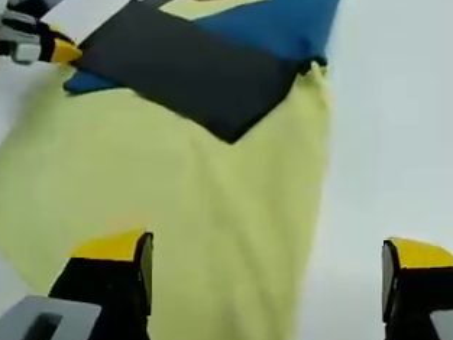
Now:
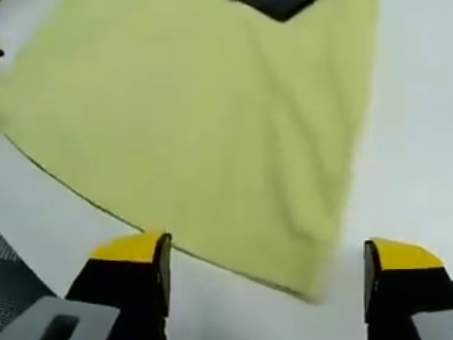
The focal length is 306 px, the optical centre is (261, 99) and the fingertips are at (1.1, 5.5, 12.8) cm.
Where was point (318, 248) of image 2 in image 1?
out of view
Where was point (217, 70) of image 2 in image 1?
[168, 197]
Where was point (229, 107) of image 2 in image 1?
[179, 238]
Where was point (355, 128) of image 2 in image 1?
[302, 255]
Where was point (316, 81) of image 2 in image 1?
[261, 211]
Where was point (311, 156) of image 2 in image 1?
[258, 286]
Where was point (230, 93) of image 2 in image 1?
[180, 223]
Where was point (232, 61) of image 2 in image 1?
[181, 188]
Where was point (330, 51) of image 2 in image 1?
[277, 175]
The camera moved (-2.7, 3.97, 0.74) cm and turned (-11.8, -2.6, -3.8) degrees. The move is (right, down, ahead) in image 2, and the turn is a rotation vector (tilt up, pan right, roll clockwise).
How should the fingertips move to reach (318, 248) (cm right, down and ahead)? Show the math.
In image 1: out of view, so can't triangulate
Depth by eye ≈ 12.4 cm
Right of the camera ≈ 2.6 cm
Down from the camera ≈ 6.7 cm
Offset = (right, down, depth) - fingertips = (2.6, 6.7, 12.4) - (1.1, 5.5, 12.8) = (1.5, 1.2, -0.4) cm
Would closing now pinch that exact spot? maybe
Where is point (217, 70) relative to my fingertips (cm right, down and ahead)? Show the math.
In image 1: (168, 197)
Lens distortion: too large to triangulate
Depth by eye ≈ 19.5 cm
Right of the camera = (x - centre x) · depth / focal length = (217 - 261) · 19.5 / 306 = -2.8 cm
Down from the camera = (y - centre y) · depth / focal length = (70 - 99) · 19.5 / 306 = -1.8 cm
Offset = (right, down, depth) - fingertips = (-2.8, -1.8, 19.5) - (1.1, 5.5, 12.8) = (-3.9, -7.3, 6.7) cm
Would closing now pinch that exact spot? no
